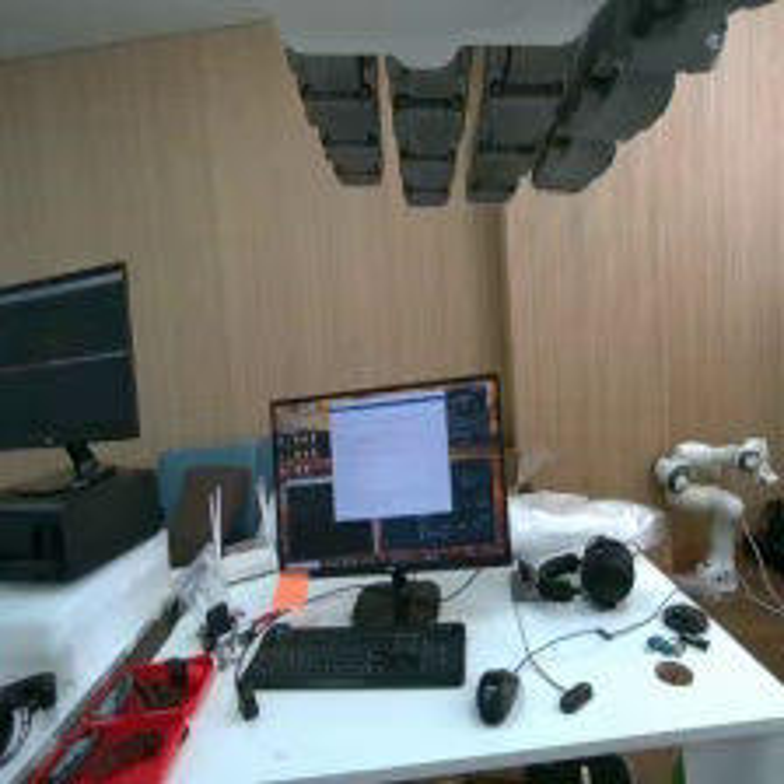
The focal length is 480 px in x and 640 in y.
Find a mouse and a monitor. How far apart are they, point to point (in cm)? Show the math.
Mouse: pixel (495, 694), depth ≈ 78.8 cm
Monitor: pixel (397, 484), depth ≈ 110.1 cm
Difference in the image plane ≈ 27.0 cm
Depth difference = 110.1 - 78.8 = 31.3 cm
Straight-line distance = √(difference in the image plane² + depth difference²) = √(27.0² + 31.3²) = 41.3 cm
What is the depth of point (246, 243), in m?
2.799
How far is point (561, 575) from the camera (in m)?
1.122
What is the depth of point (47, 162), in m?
2.792
